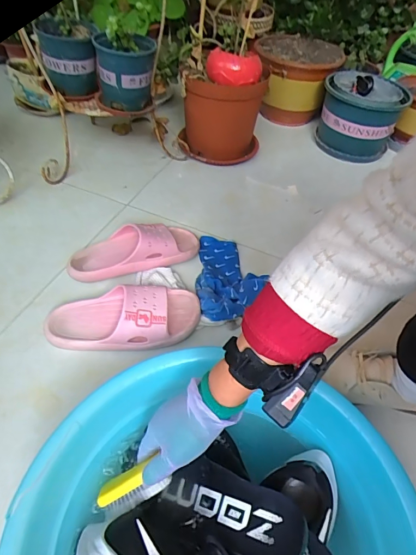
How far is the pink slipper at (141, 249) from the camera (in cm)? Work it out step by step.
Edges: (66, 268), (198, 239)
Actual span parallel to the image plane ≈ 27.1 cm
Span in pixels = sqrt((198 - 66)^2 + (268 - 239)^2) = 135 px
Focal length ≈ 370 px
Depth = focal length * actual span / span in pixels = 370 * 27.1 / 135 = 74.3 cm
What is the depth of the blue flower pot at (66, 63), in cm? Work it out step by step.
Edges: (49, 19), (66, 96)
Actual span parallel to the image plane ≈ 17.0 cm
Span in pixels = sqrt((66 - 49)^2 + (96 - 19)^2) = 79 px
Depth = focal length * actual span / span in pixels = 370 * 17.0 / 79 = 79.6 cm
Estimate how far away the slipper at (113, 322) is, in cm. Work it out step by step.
Edges: (46, 318), (199, 317)
Actual span parallel to the image plane ≈ 25.8 cm
Span in pixels = sqrt((199 - 46)^2 + (318 - 317)^2) = 153 px
Depth = focal length * actual span / span in pixels = 370 * 25.8 / 153 = 62.4 cm
